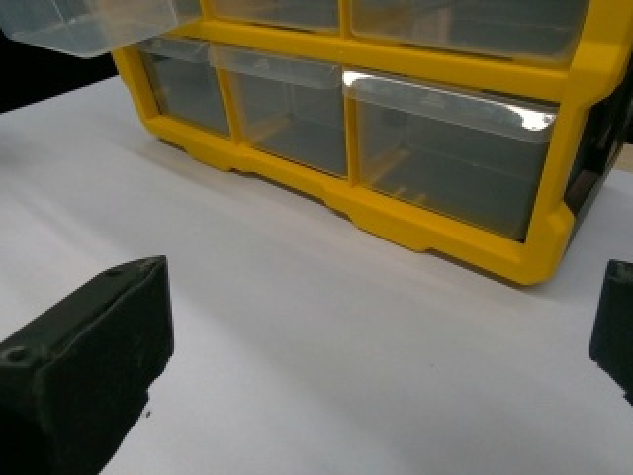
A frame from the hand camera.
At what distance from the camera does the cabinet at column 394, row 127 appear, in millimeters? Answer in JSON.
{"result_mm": 252}
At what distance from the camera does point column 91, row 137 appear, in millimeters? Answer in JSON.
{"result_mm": 469}
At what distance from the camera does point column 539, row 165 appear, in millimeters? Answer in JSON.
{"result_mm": 202}
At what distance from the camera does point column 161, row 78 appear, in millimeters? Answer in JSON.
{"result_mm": 398}
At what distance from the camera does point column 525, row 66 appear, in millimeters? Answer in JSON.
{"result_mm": 183}
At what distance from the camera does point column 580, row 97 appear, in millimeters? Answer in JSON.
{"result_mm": 169}
